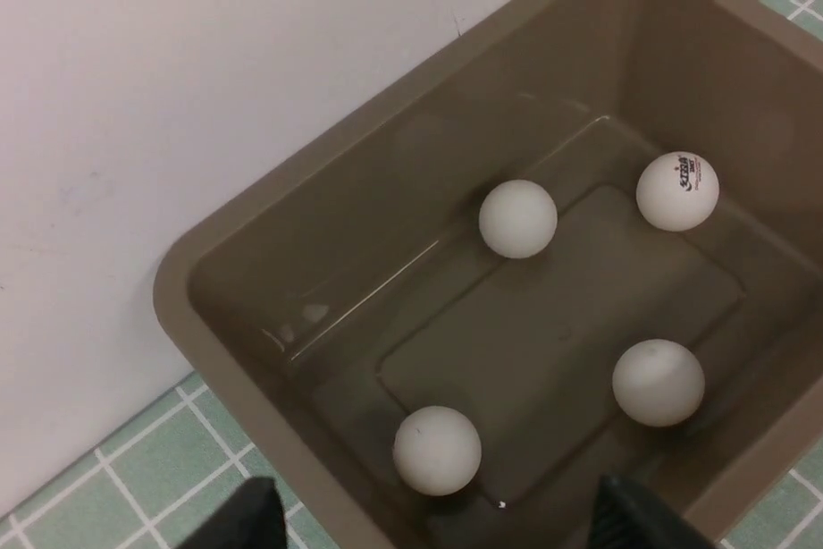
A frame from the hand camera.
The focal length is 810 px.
1. How far is the plain ball near (x=659, y=374) from me, looking through this camera? (Unit: m) Return JSON.
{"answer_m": 0.360}
2. Is the plain ball near (x=659, y=374) small enough across to fit a 0.018 m opening? Return JSON.
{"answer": false}
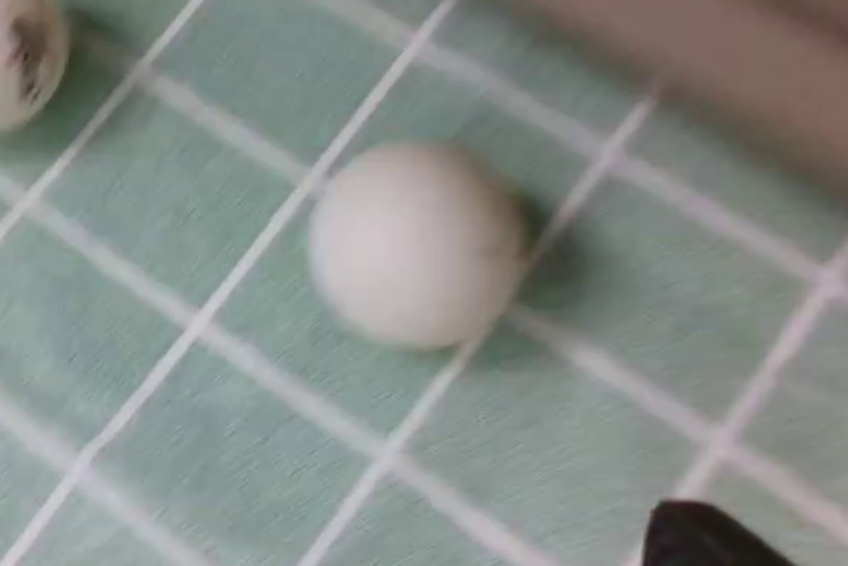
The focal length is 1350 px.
3. How far is the plain ball near (x=419, y=234) from me, looking through this camera? (Unit: m) Return JSON.
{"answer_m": 0.254}
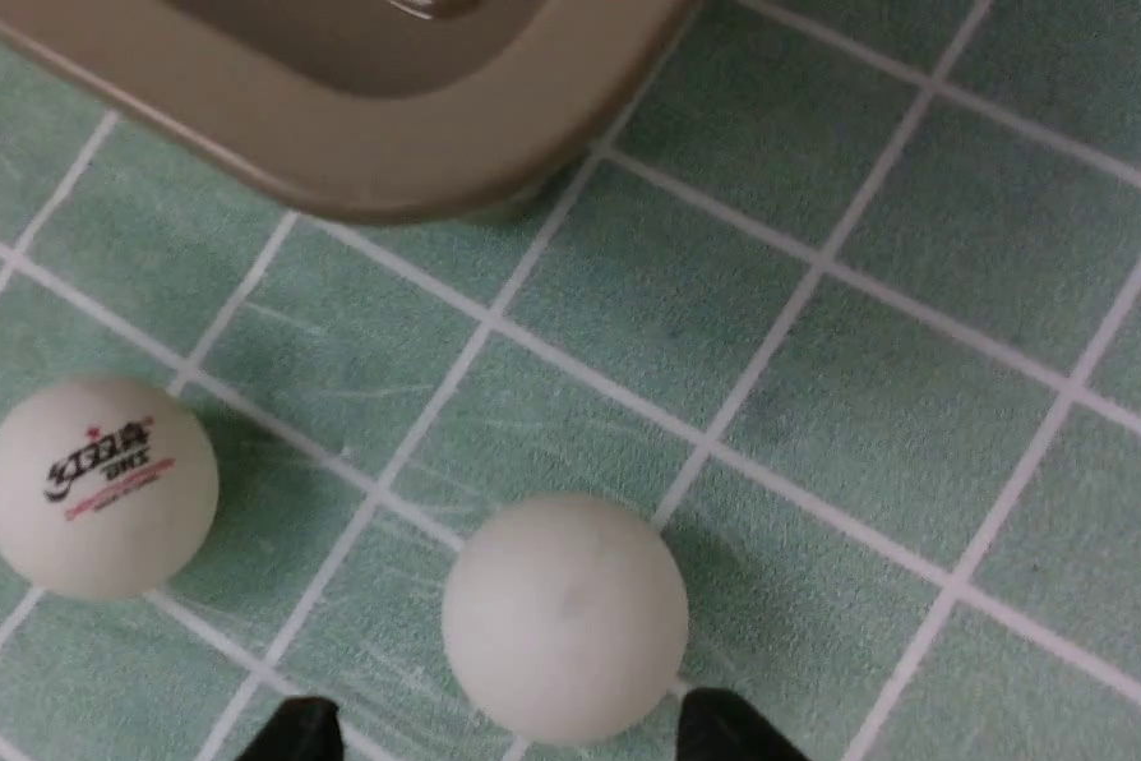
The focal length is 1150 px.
4. How far is the plain ball near (x=563, y=595) from me, looking through this camera? (Unit: m) Return JSON.
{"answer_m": 0.173}
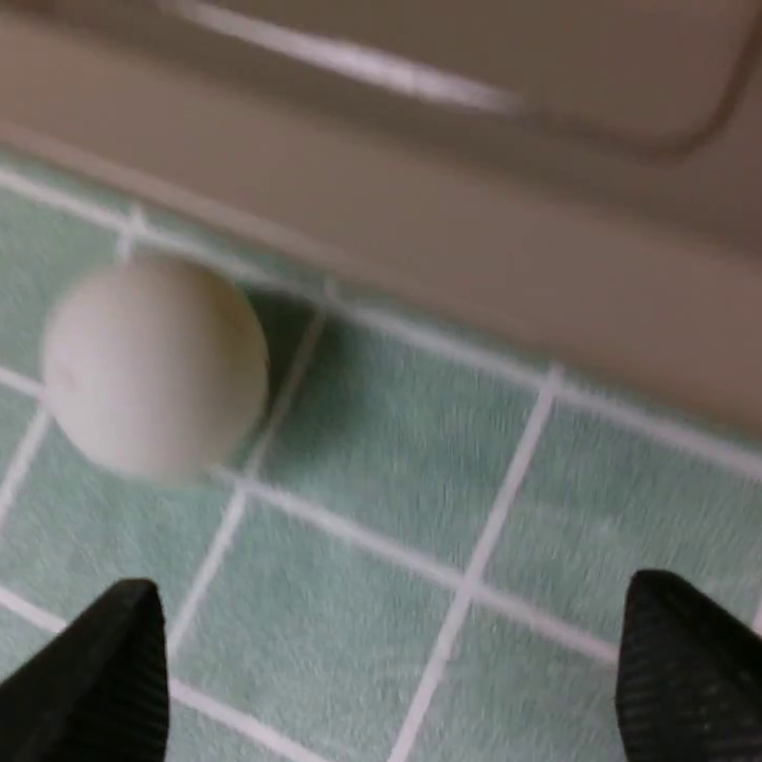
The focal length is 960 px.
5. How far is the plain ball near (x=155, y=340) from me, looking through this camera? (Unit: m) Return JSON.
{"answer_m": 0.164}
